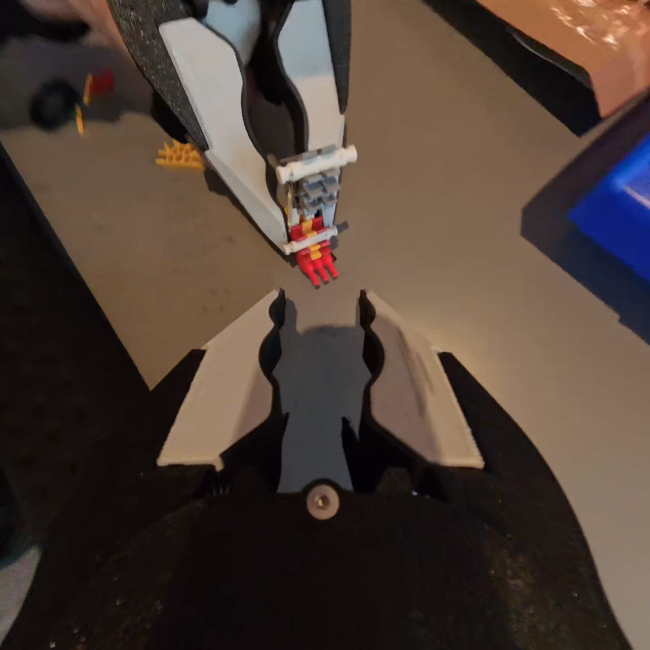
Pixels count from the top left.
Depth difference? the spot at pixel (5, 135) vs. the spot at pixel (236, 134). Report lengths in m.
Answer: Approximately 0.124 meters
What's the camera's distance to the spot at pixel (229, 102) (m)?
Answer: Approximately 0.121 meters
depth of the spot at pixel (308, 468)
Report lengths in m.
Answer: Approximately 0.162 meters
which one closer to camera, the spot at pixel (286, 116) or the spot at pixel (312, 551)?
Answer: The spot at pixel (312, 551)
